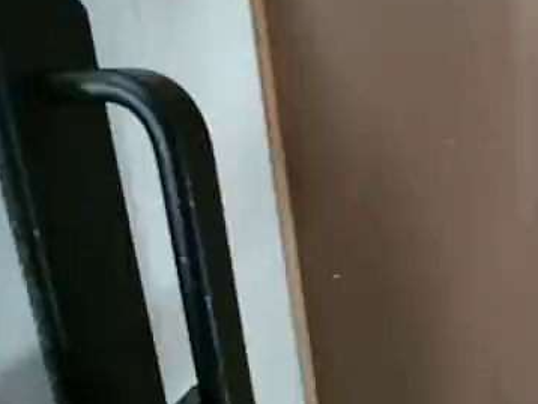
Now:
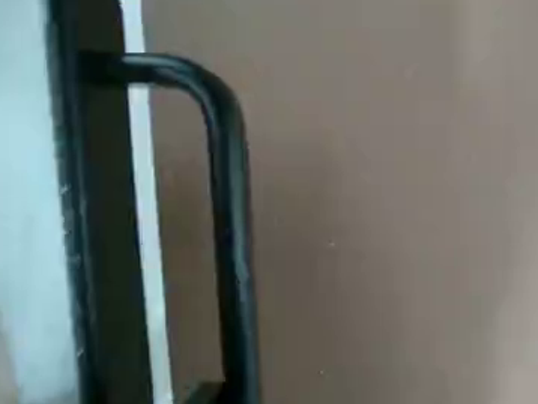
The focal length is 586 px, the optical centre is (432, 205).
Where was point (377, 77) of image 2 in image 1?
out of view
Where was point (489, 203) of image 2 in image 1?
out of view
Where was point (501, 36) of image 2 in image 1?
out of view
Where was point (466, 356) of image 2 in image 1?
out of view
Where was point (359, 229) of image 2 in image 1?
out of view
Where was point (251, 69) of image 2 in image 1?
out of view
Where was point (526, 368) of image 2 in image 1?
out of view
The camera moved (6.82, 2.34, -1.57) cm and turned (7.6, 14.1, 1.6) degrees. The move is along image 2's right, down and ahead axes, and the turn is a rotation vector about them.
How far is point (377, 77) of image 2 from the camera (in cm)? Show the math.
Same point in image 1: out of view, so can't triangulate
Depth ≈ 28.0 cm
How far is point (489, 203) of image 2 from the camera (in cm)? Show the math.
Same point in image 1: out of view, so can't triangulate
Depth ≈ 29.1 cm
